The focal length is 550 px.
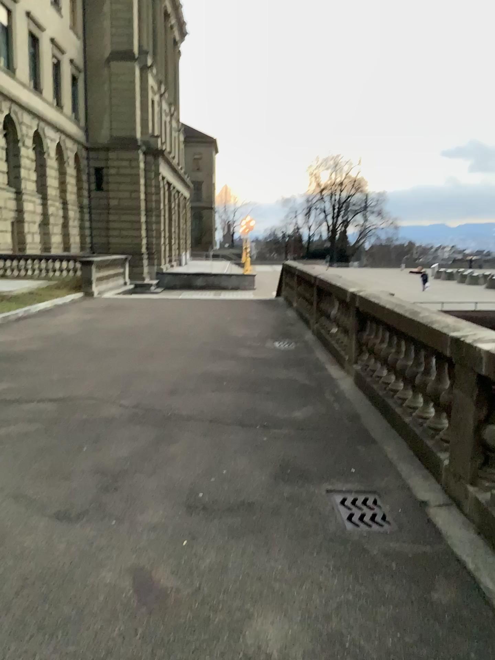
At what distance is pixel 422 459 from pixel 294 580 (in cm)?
186

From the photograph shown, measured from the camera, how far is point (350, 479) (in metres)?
3.81

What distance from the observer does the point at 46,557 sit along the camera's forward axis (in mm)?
2674

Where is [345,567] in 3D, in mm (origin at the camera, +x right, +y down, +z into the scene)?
(500, 1235, 2773)

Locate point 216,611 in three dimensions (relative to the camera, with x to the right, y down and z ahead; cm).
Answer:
(-13, 125, 238)

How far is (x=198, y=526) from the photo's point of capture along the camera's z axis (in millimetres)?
3074

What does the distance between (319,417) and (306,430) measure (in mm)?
358

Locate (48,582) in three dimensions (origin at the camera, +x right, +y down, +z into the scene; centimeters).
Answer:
(-89, 118, 249)

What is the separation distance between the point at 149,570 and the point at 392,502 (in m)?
1.64

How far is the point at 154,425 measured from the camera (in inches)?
180

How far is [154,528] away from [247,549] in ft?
1.73

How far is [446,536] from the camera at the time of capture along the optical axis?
122 inches

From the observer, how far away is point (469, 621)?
240 centimetres

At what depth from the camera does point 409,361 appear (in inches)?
181

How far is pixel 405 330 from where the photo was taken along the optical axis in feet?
15.2

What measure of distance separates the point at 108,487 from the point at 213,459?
0.84 metres

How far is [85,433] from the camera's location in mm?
4309
